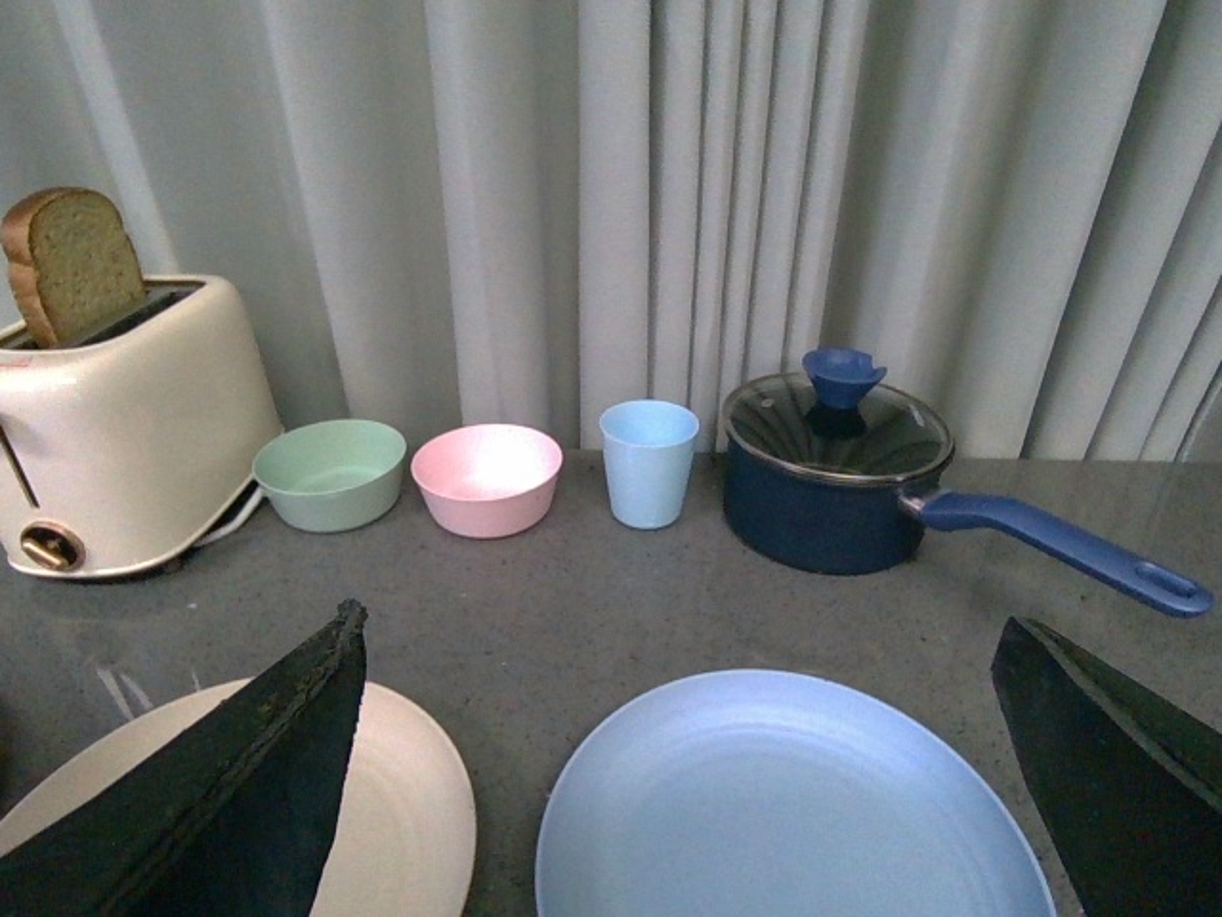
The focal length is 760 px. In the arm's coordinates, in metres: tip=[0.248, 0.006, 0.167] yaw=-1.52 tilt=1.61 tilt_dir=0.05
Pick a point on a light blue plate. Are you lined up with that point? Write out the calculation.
Light blue plate: at (793, 812)
Where the gripper would land if lowered straight down: below the image
Error right in the image ≈ 0.076 m
Error up in the image ≈ 0.178 m
Image right, in the arm's axes = (cos(yaw), sin(yaw)) = (cos(-1.52), sin(-1.52)) = (0.051, -0.999)
Image up, in the arm's axes = (-sin(yaw), cos(yaw)) = (0.999, 0.051)
Move = error right * image right + error up * image up = 0.076 * (0.051, -0.999) + 0.178 * (0.999, 0.051) = (0.182, -0.067) m
Goal = tip + move = (0.248, 0.006) + (0.182, -0.067) = (0.430, -0.061) m
Distance to move = sqrt(0.182^2 + (-0.067)^2) = 0.194 m
Lined up (within 0.02 m)? 0.194 >= 0.02, so no
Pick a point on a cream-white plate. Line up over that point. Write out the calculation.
Cream-white plate: at (411, 803)
Where the gripper would land if lowered straight down: below the image
Error right in the image ≈ -0.113 m
Error up in the image ≈ 0.174 m
Image right, in the arm's axes = (cos(yaw), sin(yaw)) = (cos(-1.52), sin(-1.52)) = (0.051, -0.999)
Image up, in the arm's axes = (-sin(yaw), cos(yaw)) = (0.999, 0.051)
Move = error right * image right + error up * image up = -0.113 * (0.051, -0.999) + 0.174 * (0.999, 0.051) = (0.168, 0.122) m
Goal = tip + move = (0.248, 0.006) + (0.168, 0.122) = (0.416, 0.128) m
Distance to move = sqrt(0.168^2 + 0.122^2) = 0.208 m
Lined up to begin with (within 0.02 m)? 0.208 >= 0.02, so no
